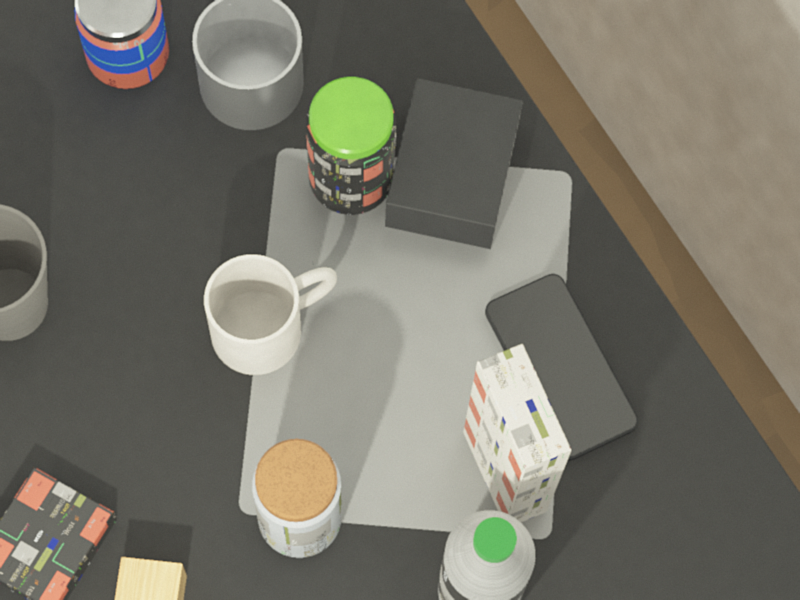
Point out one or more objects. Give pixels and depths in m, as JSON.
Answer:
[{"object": "box", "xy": [452, 163], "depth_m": 1.647}]

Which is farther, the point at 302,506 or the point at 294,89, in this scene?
the point at 294,89

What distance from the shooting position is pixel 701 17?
202.9cm

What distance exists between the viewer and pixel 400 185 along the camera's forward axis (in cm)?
164.0

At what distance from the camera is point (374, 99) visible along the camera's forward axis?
158.0cm

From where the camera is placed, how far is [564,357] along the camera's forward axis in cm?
164.2

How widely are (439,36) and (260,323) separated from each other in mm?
299

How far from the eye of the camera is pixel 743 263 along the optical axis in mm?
2269

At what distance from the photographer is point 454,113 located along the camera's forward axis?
1.662 m

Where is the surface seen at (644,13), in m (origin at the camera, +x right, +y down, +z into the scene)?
(0.258, -0.303, 2.158)

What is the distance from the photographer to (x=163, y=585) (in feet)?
5.039

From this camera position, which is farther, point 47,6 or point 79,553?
point 47,6

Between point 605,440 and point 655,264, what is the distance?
812 mm

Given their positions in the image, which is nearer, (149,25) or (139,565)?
(139,565)

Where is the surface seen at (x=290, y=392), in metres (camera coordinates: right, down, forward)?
(-0.088, 0.074, 1.635)

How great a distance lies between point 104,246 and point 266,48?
0.221m

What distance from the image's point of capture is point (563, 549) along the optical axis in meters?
1.599

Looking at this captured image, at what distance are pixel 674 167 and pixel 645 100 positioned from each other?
3.36 inches
